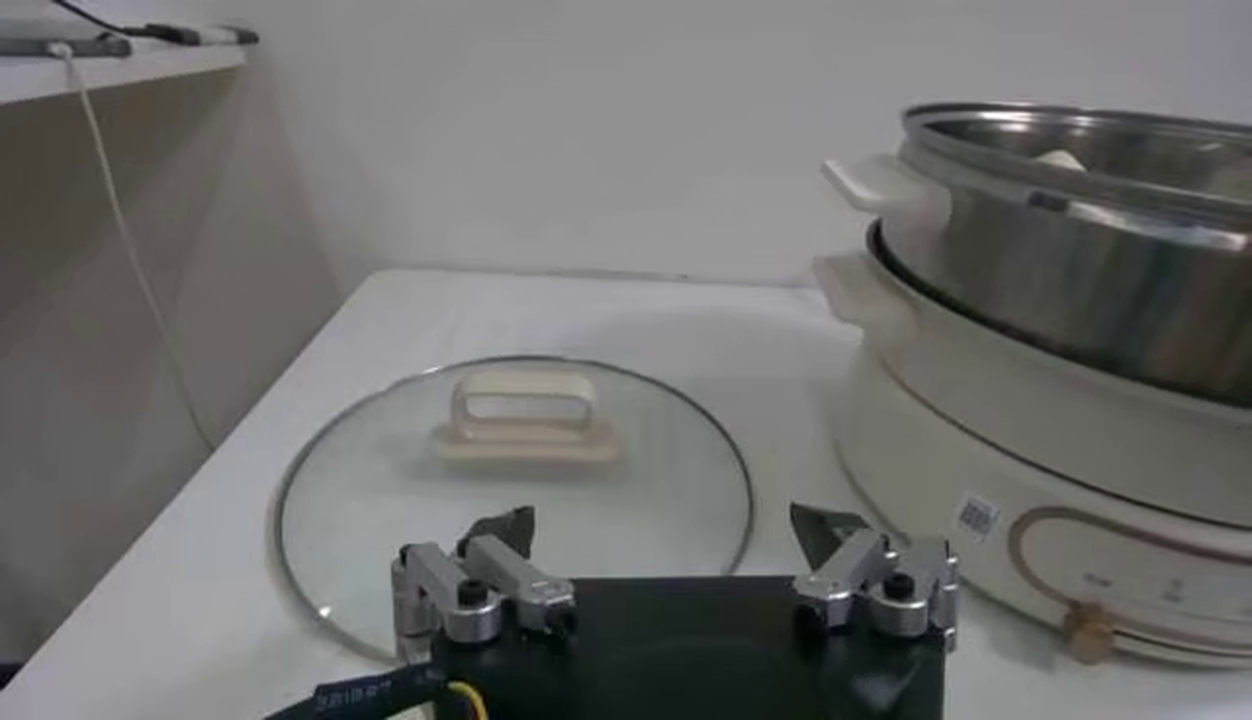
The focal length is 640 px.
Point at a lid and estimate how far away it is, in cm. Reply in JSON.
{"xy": [572, 439], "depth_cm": 38.7}
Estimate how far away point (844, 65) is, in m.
0.60
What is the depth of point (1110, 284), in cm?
24.9
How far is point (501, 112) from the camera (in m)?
0.62
